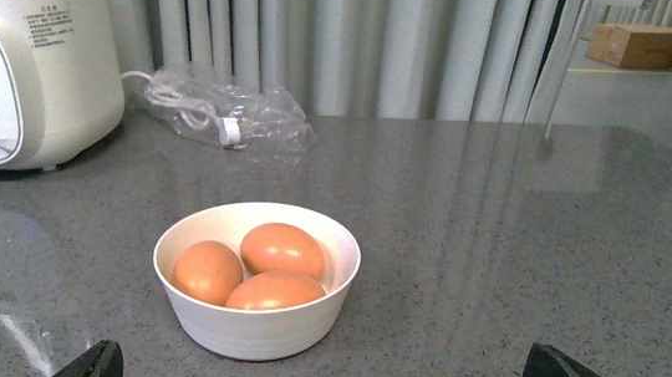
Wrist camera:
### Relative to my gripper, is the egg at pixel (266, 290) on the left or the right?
left

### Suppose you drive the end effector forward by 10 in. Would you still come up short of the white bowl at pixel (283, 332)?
no

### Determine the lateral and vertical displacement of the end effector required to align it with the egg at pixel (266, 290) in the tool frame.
1.2 cm left, 8.0 cm down

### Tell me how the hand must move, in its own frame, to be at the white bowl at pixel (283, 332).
0.4 cm left, 9.5 cm down, 12.1 cm forward

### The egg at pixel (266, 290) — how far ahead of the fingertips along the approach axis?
13.7 cm

